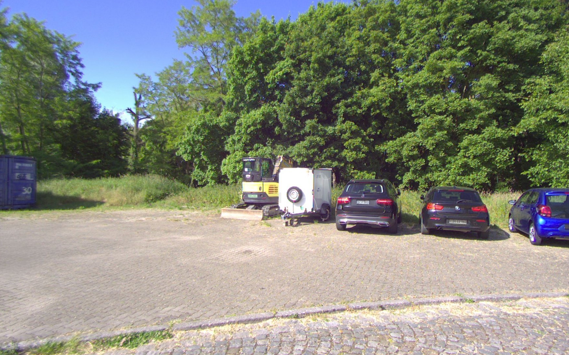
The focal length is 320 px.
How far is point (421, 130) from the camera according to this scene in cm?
2075

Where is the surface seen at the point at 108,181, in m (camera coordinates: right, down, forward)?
(-11.22, 0.26, 20.78)

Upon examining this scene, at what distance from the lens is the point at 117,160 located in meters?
33.1

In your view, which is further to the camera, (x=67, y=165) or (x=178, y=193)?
(x=67, y=165)

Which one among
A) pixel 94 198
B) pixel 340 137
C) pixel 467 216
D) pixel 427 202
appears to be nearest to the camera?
pixel 467 216

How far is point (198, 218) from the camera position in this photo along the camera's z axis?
1254cm

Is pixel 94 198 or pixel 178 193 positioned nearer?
pixel 94 198

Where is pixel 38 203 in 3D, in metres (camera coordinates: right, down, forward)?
(-12.76, 1.32, 16.91)

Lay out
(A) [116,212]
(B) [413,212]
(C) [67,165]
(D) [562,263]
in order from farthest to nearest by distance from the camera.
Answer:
(C) [67,165], (A) [116,212], (B) [413,212], (D) [562,263]

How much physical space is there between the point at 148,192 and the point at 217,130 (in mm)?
9416

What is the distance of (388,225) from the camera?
381 inches

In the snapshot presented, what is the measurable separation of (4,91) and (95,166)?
902 centimetres

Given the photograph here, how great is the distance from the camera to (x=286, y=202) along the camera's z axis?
1215cm

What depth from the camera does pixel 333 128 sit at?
23221 millimetres

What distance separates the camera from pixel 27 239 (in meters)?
8.23

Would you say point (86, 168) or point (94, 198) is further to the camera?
point (86, 168)

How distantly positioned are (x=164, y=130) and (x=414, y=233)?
3083 cm

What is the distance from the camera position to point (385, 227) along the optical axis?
10567 mm

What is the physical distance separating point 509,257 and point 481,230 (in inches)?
96.7

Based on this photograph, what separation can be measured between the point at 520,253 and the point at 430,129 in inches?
624

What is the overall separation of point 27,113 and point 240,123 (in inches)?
724

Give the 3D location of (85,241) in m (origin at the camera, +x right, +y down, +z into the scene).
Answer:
(-4.97, 1.53, 8.12)

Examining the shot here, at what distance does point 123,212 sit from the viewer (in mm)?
14218
